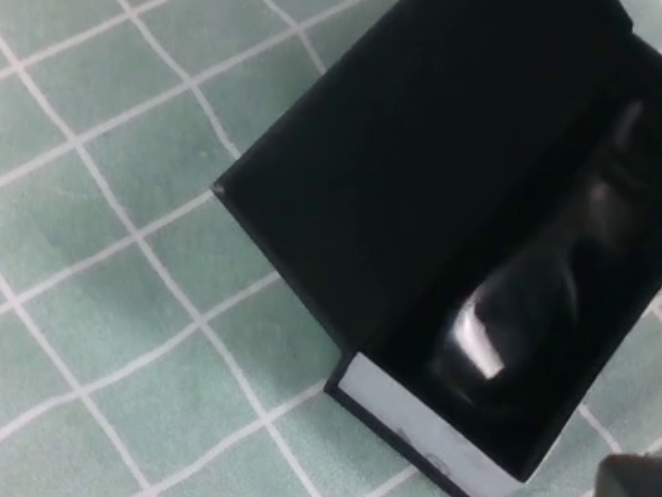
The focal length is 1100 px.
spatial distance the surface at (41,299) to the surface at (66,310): 0.009m.
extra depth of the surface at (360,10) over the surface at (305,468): 0.079m.
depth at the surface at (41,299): 0.362m.
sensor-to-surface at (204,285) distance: 0.373m.
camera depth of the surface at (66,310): 0.362m.
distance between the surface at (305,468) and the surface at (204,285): 0.071m.
